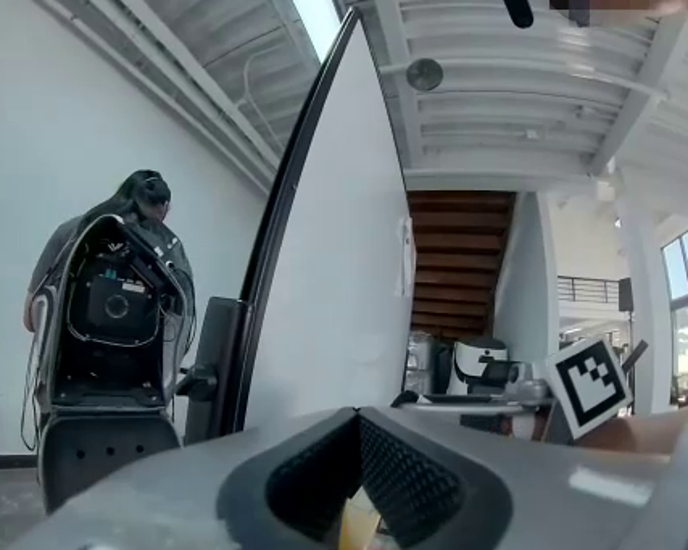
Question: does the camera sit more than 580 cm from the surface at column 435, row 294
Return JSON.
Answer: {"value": false}

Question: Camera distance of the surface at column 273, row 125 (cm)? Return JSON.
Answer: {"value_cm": 201.3}

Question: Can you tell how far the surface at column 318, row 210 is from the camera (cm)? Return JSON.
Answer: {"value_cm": 26.7}

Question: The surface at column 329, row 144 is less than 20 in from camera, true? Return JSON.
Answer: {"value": true}

